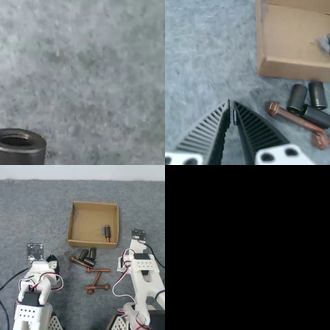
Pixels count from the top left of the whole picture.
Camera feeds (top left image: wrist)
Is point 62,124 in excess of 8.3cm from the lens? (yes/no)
Yes.

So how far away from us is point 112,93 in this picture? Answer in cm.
About 13.1cm.

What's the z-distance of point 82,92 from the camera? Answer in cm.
About 13.0cm.

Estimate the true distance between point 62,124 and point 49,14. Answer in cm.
About 3.8cm.

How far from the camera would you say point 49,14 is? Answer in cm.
About 12.6cm.

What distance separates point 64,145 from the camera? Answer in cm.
About 13.2cm.

